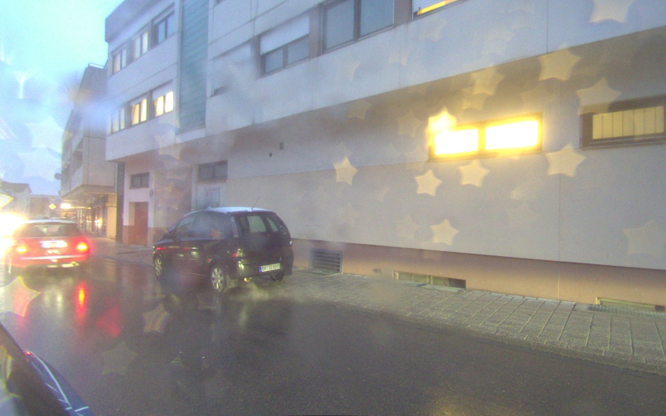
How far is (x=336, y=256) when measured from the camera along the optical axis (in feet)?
29.2

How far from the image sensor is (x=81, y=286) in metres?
8.68

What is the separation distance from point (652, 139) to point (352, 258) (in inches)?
230

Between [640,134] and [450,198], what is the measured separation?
300 cm

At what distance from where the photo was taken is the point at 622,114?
5.44m

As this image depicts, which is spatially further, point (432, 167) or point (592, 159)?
point (432, 167)

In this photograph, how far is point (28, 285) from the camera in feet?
25.2

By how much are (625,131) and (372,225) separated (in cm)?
484

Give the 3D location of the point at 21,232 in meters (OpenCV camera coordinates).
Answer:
(-7.14, 0.58, 8.06)

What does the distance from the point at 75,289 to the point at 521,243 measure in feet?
33.2

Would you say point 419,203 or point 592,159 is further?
point 419,203

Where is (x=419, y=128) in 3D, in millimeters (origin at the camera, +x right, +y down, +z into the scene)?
(1996, -1651, 7530)

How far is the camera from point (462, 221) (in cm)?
687

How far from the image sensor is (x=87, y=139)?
2221 centimetres

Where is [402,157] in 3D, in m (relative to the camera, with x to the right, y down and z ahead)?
(1.69, -1.08, 7.77)

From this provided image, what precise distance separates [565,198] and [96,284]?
9.35 meters

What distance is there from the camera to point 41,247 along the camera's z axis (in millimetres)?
8176

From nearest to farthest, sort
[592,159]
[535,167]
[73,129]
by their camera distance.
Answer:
[592,159], [535,167], [73,129]

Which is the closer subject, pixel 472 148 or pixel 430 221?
pixel 472 148

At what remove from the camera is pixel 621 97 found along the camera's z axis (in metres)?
5.37

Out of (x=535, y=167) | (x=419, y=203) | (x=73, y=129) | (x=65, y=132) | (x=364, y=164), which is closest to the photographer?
(x=535, y=167)

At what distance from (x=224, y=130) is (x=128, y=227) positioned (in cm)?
1051

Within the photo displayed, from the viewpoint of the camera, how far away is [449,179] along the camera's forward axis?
7.06 meters
